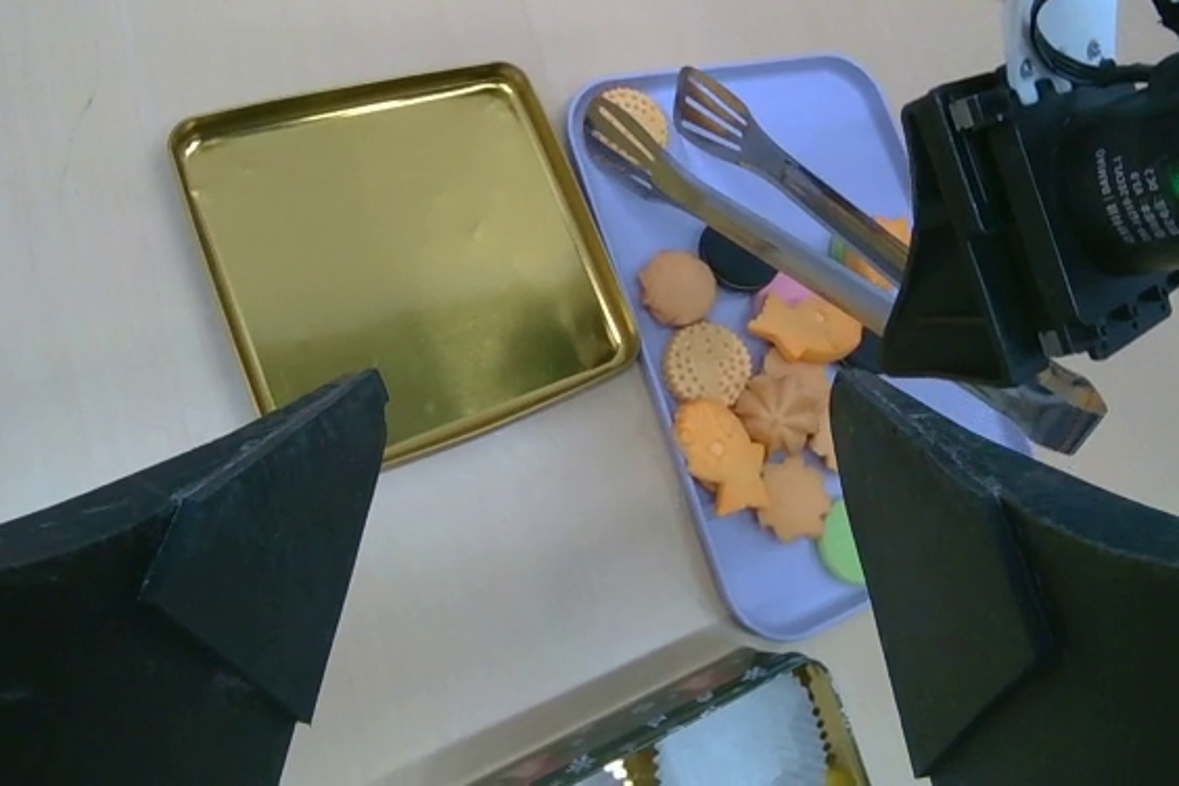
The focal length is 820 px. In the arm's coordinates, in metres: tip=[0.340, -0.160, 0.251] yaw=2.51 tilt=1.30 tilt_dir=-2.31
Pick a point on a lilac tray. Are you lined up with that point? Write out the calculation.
Lilac tray: at (816, 105)
Where the gripper would land, going straight down: (431, 527)
Gap right in the picture ≈ 0.211 m
Gap up in the picture ≈ 0.262 m
Picture right, in the arm's axes = (cos(yaw), sin(yaw)) = (cos(2.51), sin(2.51)) = (-0.807, 0.590)
Picture up, in the arm's axes = (-sin(yaw), cos(yaw)) = (-0.590, -0.807)
Move = gap right * picture right + gap up * picture up = 0.211 * (-0.807, 0.590) + 0.262 * (-0.590, -0.807) = (-0.325, -0.087) m
Target = tip + move = (0.340, -0.160) + (-0.325, -0.087) = (0.015, -0.247) m
Distance to move = sqrt((-0.325)^2 + (-0.087)^2) = 0.336 m
Lined up (within 0.02 m)? 0.336 >= 0.02, so no
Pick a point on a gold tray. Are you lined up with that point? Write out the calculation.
Gold tray: at (398, 226)
Where the gripper would land, going straight down: (431, 527)
Gap right in the picture ≈ -0.030 m
Gap up in the picture ≈ 0.137 m
Picture right, in the arm's axes = (cos(yaw), sin(yaw)) = (cos(2.51), sin(2.51)) = (-0.807, 0.590)
Picture up, in the arm's axes = (-sin(yaw), cos(yaw)) = (-0.590, -0.807)
Move = gap right * picture right + gap up * picture up = -0.030 * (-0.807, 0.590) + 0.137 * (-0.590, -0.807) = (-0.057, -0.128) m
Target = tip + move = (0.340, -0.160) + (-0.057, -0.128) = (0.283, -0.288) m
Distance to move = sqrt((-0.057)^2 + (-0.128)^2) = 0.140 m
Lined up (within 0.02 m)? 0.140 >= 0.02, so no
